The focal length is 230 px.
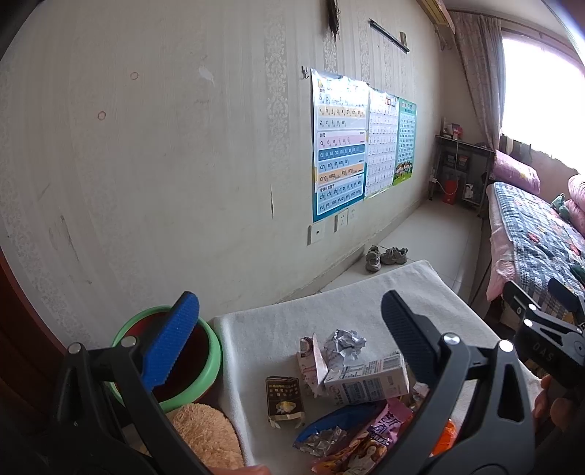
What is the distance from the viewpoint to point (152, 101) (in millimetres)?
370

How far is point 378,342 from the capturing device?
0.358 metres

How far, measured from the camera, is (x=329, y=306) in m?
0.449

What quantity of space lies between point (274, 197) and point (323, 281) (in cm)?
57.8

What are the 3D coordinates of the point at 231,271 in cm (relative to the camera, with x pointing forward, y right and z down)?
(70.3, -19.3, 13.3)

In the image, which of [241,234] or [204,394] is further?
[241,234]

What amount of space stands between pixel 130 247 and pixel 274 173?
469 millimetres

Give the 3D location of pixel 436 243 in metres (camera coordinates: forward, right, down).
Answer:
(1.444, 1.084, 0.095)

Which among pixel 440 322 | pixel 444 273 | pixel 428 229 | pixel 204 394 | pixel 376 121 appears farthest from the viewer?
pixel 428 229

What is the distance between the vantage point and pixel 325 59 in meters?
0.640

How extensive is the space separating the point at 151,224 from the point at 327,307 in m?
0.452

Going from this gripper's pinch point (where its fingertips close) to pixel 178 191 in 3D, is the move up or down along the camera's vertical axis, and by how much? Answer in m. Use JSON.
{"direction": "up", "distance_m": 0.131}

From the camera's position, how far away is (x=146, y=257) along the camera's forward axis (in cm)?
48.9

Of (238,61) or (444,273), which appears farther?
(444,273)

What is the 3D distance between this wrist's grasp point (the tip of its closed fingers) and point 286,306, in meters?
0.347

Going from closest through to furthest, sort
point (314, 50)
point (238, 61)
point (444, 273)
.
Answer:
point (238, 61) → point (314, 50) → point (444, 273)

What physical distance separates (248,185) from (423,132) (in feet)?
5.555

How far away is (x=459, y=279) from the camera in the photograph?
3.527 ft

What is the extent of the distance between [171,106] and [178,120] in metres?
0.040

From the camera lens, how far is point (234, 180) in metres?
0.601

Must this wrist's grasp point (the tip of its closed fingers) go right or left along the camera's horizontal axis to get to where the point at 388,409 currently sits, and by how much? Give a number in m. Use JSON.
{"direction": "right", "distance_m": 0.132}

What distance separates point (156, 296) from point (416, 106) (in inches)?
74.69

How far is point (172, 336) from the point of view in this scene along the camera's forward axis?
7.8cm

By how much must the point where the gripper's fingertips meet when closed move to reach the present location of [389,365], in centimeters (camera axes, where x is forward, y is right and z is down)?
(9.9, 12.4, 13.7)

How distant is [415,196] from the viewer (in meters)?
1.838

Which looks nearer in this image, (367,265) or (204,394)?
(204,394)

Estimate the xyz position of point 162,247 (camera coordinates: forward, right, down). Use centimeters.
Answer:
(51.5, -33.3, 4.5)
